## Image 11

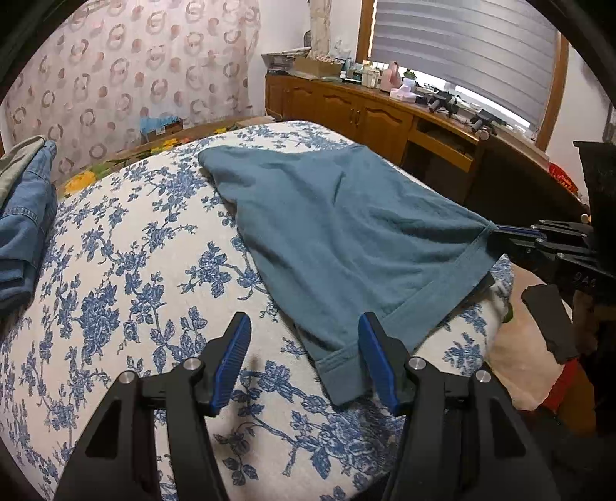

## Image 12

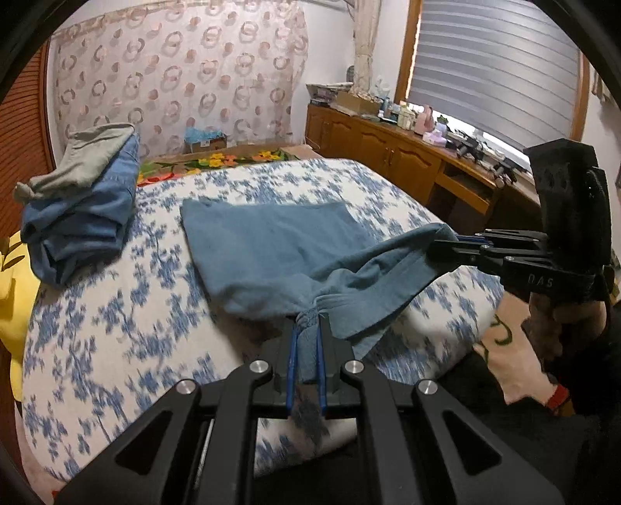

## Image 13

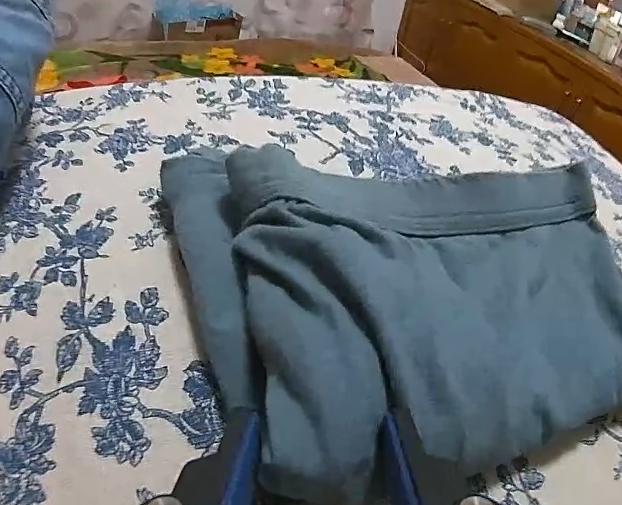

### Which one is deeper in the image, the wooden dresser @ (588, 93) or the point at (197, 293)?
The wooden dresser @ (588, 93)

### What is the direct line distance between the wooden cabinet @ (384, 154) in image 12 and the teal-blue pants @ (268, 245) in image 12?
About 150.1 centimeters

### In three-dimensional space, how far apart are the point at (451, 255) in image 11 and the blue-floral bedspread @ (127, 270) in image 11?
About 28.7 centimeters

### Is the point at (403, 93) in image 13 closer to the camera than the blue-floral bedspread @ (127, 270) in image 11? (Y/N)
N

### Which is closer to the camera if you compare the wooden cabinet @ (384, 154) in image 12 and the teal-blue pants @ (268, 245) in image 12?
The teal-blue pants

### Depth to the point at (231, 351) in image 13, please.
About 14.0 centimeters

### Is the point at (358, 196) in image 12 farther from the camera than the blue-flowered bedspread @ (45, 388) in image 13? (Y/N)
Y

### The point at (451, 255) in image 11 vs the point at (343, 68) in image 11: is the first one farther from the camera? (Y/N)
N

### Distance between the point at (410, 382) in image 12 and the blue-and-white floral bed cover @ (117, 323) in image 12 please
About 28.4 centimeters

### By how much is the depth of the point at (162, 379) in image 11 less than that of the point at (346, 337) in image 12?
6.8 centimeters

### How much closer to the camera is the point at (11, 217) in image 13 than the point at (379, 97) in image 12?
145.7 centimeters

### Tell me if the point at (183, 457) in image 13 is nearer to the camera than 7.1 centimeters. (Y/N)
N

